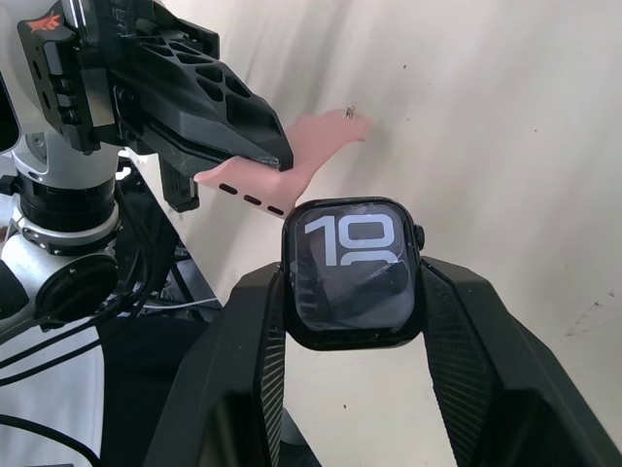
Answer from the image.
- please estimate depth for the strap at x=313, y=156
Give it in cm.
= 11.1
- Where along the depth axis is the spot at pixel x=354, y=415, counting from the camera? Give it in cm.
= 18.1
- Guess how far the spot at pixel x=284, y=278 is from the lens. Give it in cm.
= 9.4
